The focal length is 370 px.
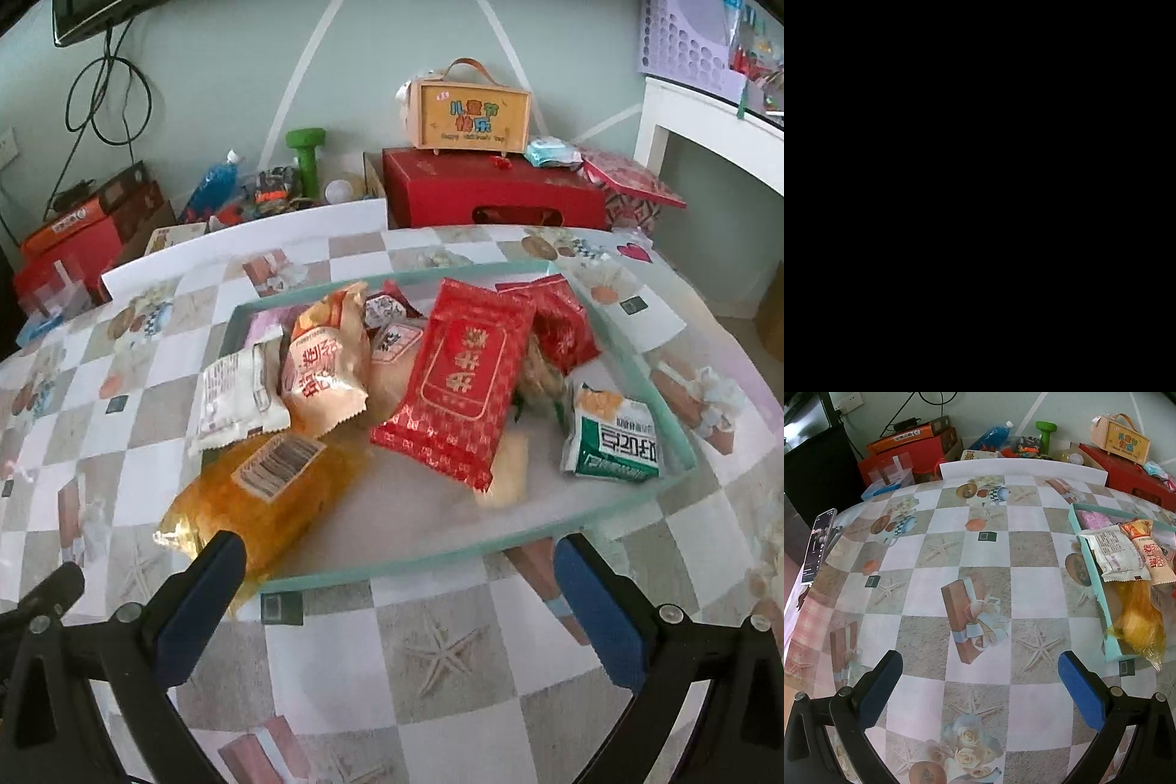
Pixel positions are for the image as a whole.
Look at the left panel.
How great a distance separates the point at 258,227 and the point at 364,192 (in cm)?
24.9

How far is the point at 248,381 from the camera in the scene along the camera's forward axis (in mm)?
195

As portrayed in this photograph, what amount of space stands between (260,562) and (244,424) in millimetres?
74

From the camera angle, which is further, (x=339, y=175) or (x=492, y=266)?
(x=339, y=175)

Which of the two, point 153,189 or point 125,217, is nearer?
point 125,217

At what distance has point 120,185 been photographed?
446 millimetres

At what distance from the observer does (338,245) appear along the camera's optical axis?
1.275 feet

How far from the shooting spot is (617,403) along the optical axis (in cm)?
20.0

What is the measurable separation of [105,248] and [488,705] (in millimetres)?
727

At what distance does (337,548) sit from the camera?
0.606 feet

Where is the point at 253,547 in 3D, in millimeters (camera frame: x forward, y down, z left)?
(141, 65, 59)

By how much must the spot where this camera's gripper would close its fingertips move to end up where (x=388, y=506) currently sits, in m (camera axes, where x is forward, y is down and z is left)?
(0.073, 0.015, 0.005)

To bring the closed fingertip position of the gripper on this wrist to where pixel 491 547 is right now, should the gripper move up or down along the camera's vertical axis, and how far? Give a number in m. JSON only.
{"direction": "down", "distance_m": 0.026}

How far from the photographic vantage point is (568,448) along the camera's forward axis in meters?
0.190

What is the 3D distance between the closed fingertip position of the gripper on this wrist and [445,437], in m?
0.051

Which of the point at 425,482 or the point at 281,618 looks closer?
the point at 281,618

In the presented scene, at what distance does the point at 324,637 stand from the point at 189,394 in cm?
21.1

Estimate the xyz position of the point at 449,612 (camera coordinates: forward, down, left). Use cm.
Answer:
(16.1, 11.0, -2.9)

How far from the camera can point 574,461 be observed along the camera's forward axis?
18.6 cm

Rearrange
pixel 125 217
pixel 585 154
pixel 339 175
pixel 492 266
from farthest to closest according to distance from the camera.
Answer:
pixel 339 175, pixel 585 154, pixel 125 217, pixel 492 266

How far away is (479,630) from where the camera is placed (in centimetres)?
15.3

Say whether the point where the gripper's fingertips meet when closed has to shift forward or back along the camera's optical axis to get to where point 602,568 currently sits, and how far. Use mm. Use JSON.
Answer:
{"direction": "back", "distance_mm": 49}

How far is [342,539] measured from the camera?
188 millimetres

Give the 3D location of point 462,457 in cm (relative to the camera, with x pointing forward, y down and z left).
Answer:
(16.2, 2.9, -3.2)

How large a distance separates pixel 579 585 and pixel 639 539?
134 millimetres

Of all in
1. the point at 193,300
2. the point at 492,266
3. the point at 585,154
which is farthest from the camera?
the point at 585,154

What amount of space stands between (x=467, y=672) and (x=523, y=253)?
15.05 inches
